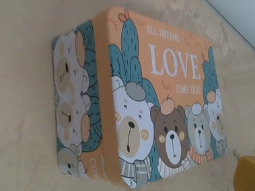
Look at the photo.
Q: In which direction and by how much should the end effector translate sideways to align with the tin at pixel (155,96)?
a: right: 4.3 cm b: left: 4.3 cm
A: a: right: 4.3 cm
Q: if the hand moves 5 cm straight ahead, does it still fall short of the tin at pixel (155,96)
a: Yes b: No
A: a: Yes
